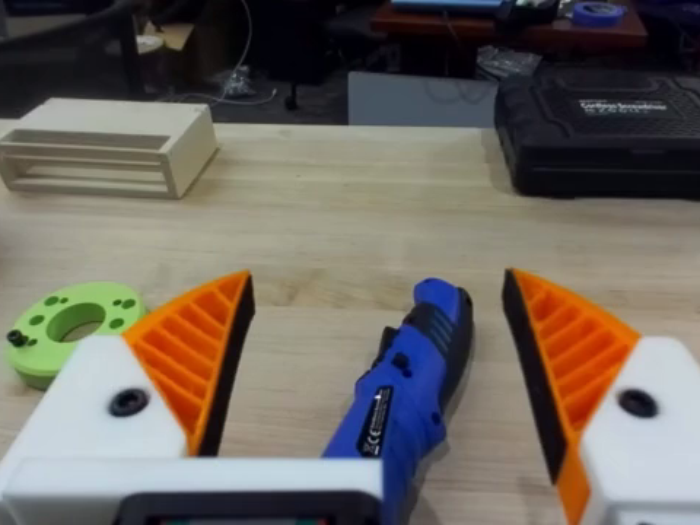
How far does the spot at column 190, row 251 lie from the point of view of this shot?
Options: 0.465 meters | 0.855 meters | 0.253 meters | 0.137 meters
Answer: 0.465 meters
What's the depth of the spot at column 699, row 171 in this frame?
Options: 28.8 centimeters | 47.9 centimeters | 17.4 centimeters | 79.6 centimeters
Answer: 47.9 centimeters
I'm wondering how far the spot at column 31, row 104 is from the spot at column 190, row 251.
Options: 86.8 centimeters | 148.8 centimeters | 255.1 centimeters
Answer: 86.8 centimeters
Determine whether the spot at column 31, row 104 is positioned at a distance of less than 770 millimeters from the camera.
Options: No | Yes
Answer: No
